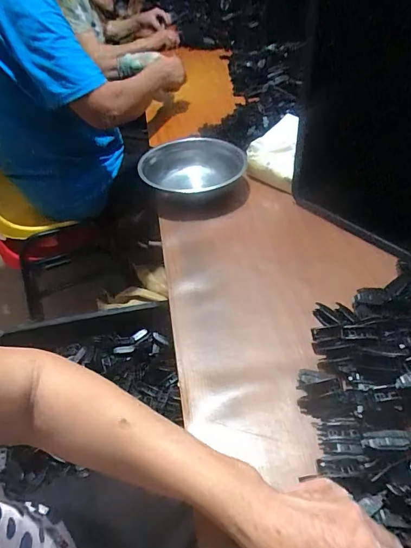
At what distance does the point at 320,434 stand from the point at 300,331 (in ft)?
0.451

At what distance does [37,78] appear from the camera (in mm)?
746

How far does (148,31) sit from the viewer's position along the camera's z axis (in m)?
1.580

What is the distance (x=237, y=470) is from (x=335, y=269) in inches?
14.58

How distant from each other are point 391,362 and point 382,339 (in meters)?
0.037

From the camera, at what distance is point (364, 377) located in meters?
0.433

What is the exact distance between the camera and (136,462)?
0.993 feet

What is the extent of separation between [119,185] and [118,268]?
0.259 metres

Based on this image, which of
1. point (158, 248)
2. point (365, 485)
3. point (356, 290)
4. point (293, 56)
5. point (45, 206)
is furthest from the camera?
point (158, 248)

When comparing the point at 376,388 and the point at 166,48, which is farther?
the point at 166,48

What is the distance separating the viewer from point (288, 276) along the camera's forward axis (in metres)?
0.592

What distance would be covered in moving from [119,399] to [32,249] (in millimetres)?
1007

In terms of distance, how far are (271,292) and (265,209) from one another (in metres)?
0.214

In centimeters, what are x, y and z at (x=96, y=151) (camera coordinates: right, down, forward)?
(-26.7, -29.9, 94.3)

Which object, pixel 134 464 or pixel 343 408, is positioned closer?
pixel 134 464

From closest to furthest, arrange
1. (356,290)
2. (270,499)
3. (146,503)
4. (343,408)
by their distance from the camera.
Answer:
(270,499) < (343,408) < (146,503) < (356,290)

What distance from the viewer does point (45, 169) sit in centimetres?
97.4

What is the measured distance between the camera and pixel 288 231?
26.68 inches

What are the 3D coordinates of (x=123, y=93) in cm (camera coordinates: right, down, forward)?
(-18.4, -40.3, 86.2)

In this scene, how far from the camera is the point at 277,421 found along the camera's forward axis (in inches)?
16.49

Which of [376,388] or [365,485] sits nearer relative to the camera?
[365,485]

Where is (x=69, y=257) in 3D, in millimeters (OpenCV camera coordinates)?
(-416, -50, 1176)

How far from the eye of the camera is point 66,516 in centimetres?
47.1
